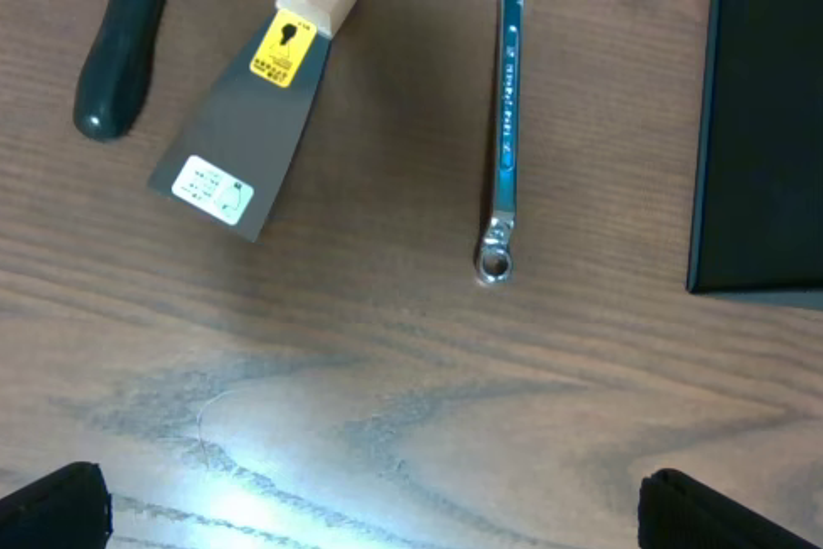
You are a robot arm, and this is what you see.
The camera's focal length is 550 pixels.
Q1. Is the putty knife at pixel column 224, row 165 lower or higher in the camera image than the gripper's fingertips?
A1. higher

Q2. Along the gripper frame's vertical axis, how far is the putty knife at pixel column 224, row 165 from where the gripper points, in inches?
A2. 0.9 up

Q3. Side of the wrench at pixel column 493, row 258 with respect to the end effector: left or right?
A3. right

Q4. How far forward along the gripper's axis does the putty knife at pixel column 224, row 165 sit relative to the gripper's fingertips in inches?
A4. 6.2

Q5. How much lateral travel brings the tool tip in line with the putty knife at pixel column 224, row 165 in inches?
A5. 2.5 left

